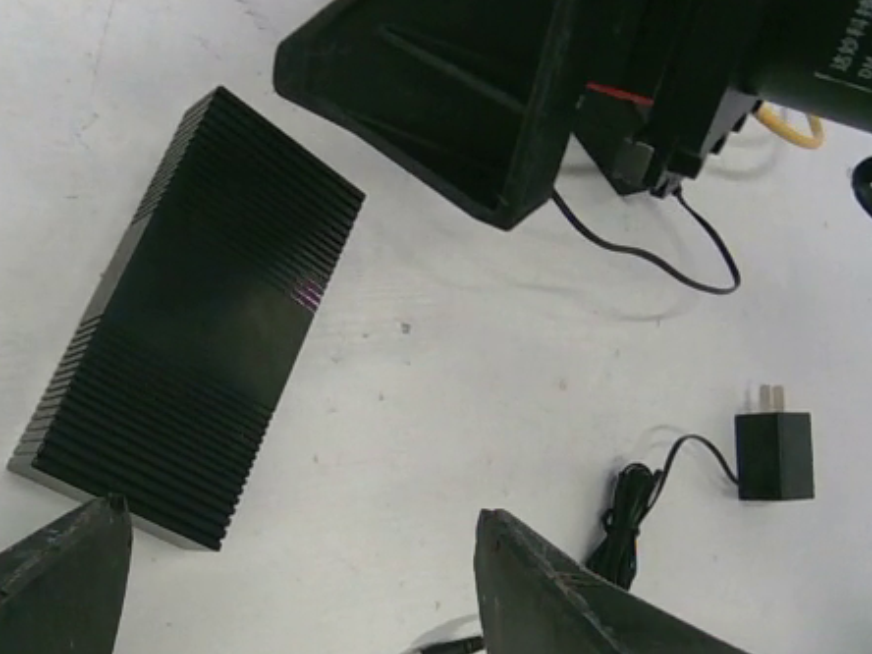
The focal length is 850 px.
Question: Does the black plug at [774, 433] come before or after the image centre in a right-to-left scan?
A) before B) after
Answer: A)

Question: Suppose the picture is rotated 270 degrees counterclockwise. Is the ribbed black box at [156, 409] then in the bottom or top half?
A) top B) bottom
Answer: A)

